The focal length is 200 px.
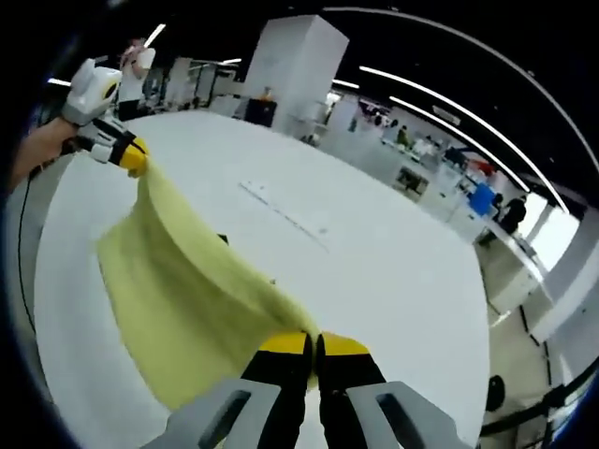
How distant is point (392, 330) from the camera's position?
0.255 m

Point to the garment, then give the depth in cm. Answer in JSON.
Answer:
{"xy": [178, 290], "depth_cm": 17.8}

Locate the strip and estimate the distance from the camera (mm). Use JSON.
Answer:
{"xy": [285, 213], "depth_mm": 402}

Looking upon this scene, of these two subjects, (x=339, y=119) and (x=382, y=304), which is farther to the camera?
(x=339, y=119)

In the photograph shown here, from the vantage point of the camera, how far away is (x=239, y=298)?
0.430ft

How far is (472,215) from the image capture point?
1541mm

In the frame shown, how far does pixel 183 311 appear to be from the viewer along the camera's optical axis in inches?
6.67

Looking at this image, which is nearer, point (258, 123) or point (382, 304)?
point (382, 304)

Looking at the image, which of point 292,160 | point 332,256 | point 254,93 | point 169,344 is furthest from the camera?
point 254,93

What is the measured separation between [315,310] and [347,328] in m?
0.050

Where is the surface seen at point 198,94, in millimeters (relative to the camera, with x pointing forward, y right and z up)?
(3394, -2754, 3645)

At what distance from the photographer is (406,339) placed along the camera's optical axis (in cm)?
24.7

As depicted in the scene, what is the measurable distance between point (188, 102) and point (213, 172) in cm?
525.1

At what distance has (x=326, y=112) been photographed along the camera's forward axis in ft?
7.353

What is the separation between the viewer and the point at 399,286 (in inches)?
13.08

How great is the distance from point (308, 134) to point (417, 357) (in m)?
3.109

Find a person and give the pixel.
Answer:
(511, 217)

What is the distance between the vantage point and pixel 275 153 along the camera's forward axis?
0.680m

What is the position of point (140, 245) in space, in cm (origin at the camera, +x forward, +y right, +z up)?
(19.4, -22.3, -0.8)

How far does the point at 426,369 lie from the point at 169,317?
341 millimetres
